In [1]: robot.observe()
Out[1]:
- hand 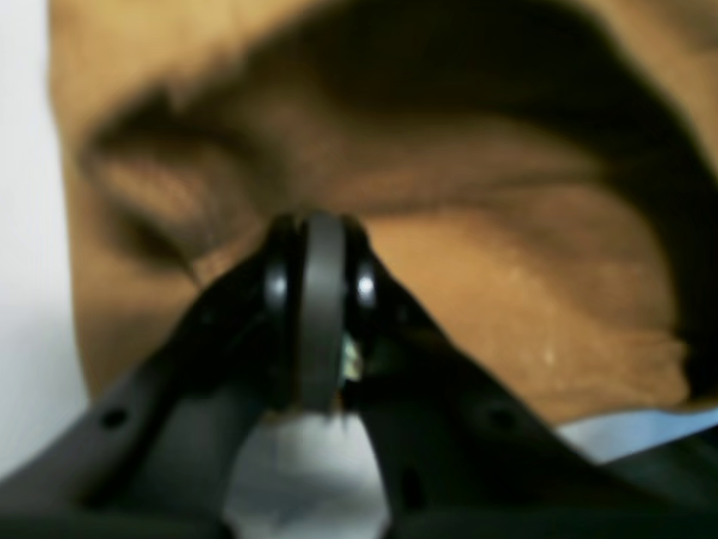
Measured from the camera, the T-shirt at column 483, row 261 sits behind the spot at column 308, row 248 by 3 in.
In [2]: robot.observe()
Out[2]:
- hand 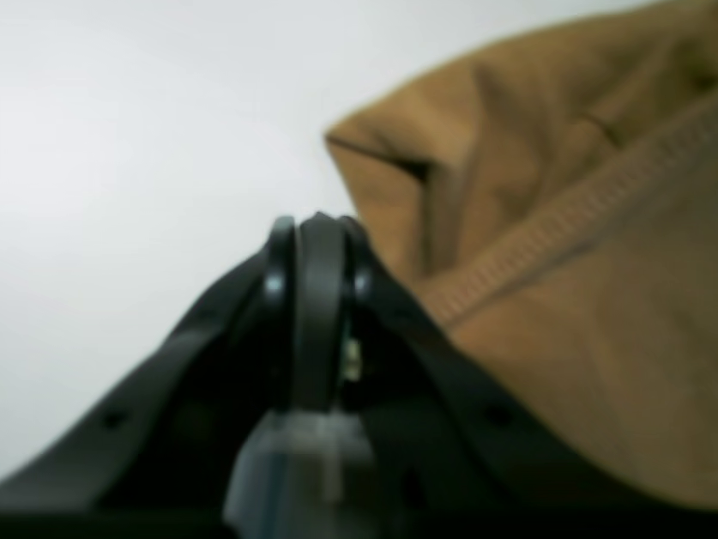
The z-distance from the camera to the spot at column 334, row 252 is 4 in.
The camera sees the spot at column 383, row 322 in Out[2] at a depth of 3 in.
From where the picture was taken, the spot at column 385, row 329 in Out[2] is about 3 in away.
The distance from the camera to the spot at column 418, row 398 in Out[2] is 3 in.
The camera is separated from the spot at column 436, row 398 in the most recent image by 3 in.
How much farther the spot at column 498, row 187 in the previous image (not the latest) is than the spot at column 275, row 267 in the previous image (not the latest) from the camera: 3 in.
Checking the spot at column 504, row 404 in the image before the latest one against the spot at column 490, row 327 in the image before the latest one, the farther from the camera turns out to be the spot at column 490, row 327 in the image before the latest one.
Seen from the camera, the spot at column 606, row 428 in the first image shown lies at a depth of 10 in.
